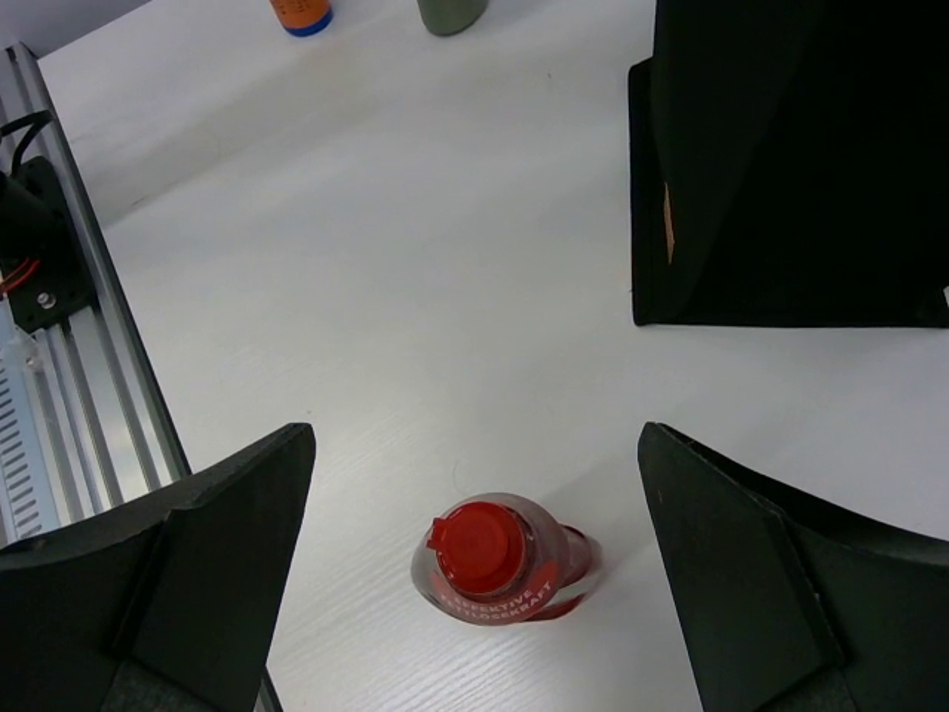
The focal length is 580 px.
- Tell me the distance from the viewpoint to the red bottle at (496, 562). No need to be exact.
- around 18 cm
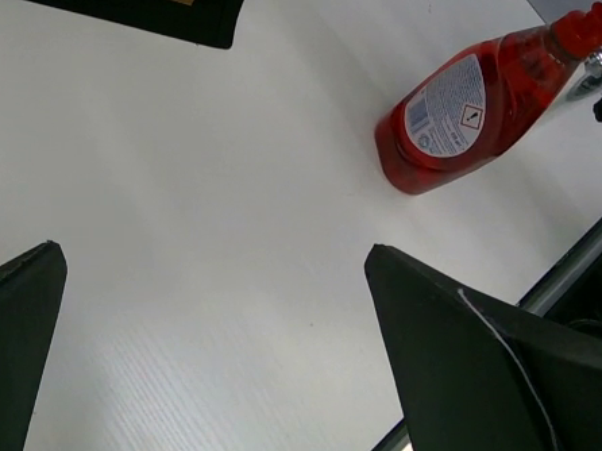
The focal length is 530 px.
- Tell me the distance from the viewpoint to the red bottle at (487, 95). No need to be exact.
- around 38 cm
